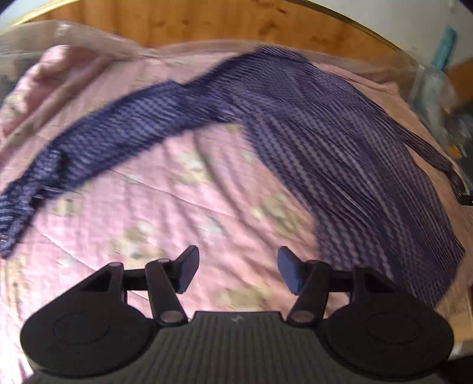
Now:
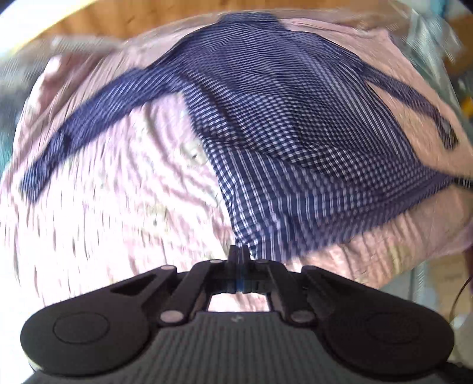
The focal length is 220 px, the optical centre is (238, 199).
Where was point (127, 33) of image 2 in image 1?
[150, 40]
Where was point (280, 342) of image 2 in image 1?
on the gripper
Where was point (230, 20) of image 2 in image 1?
[269, 53]
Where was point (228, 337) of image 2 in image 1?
on the gripper
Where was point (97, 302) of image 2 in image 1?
on the gripper
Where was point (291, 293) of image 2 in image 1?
on the gripper
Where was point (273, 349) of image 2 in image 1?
on the gripper
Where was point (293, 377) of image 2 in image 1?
on the gripper
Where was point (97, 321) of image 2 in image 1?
on the gripper
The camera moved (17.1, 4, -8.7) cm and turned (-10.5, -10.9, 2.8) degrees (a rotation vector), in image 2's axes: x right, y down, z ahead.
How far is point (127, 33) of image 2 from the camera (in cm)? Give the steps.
In image 1: (150, 40)
Lens distortion: too large to triangulate
Depth by eye ≈ 45.0 cm
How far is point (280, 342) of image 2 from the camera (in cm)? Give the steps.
In image 1: it moves with the camera, so can't triangulate
Depth by eye ≈ 4.8 cm
